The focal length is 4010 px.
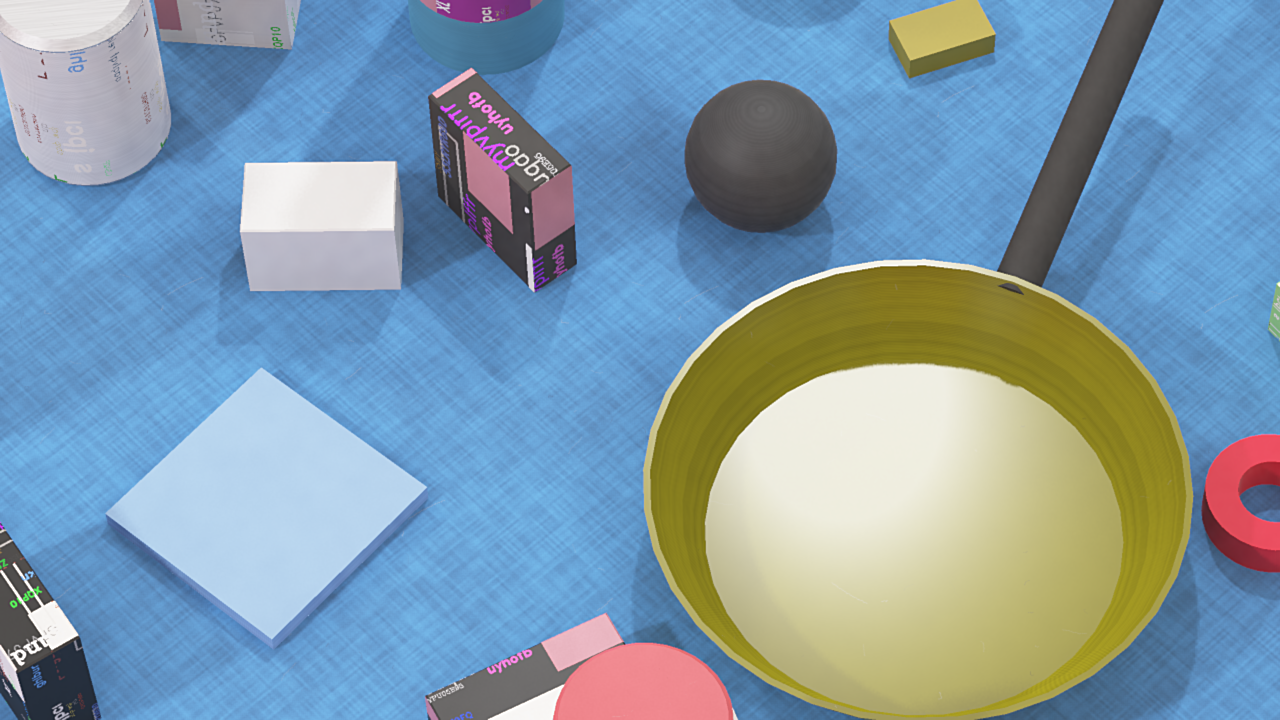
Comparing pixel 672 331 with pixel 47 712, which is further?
pixel 672 331

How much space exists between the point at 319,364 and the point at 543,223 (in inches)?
4.85

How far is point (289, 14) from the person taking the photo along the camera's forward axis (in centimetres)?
193.6

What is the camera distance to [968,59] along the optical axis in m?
1.939

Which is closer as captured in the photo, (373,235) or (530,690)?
(530,690)

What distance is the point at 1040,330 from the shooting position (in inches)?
71.41

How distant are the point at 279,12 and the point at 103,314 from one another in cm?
17.6

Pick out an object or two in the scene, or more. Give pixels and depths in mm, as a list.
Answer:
- tile (267, 507): 1793 mm
- block (941, 36): 1930 mm

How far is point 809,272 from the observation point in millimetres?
1871

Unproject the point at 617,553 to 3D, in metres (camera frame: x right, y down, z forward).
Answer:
(-0.010, 0.086, 1.787)

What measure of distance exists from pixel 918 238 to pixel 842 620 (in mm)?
213

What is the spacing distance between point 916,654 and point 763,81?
28.5 centimetres

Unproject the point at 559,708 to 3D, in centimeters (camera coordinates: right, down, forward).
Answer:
(-3.2, 13.7, 157.2)

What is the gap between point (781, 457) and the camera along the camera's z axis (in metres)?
1.809

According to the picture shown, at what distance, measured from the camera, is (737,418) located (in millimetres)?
1814

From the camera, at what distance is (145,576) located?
1.785 meters

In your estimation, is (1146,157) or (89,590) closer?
(89,590)

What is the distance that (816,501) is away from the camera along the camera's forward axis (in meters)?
1.796
